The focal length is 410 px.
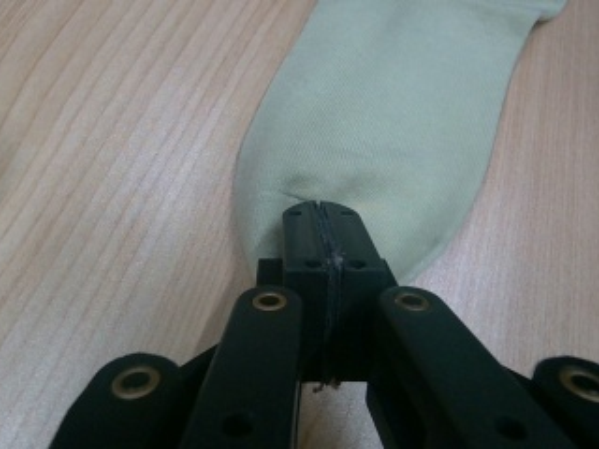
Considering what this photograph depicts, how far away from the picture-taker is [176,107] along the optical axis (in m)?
0.13

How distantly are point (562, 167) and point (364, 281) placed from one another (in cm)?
10.0

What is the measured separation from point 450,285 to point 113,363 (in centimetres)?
9.0

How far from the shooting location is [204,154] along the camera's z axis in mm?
125

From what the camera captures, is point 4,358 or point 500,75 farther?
point 500,75

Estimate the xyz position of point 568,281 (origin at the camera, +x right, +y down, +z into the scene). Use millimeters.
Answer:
(77, 16, 120)

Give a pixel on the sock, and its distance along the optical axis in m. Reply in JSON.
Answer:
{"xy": [388, 120], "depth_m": 0.133}

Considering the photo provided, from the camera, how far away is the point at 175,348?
100mm

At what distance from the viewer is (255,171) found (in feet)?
0.36

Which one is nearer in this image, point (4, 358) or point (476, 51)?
point (4, 358)

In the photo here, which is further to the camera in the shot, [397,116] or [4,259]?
[397,116]

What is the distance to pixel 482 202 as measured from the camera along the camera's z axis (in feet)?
0.42

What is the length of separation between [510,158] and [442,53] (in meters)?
0.04

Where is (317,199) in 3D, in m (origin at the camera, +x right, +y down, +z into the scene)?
(0.004, -0.006, 0.105)

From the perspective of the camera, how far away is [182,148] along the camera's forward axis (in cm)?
12.5

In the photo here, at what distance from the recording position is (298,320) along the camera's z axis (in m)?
0.07

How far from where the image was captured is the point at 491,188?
131 millimetres
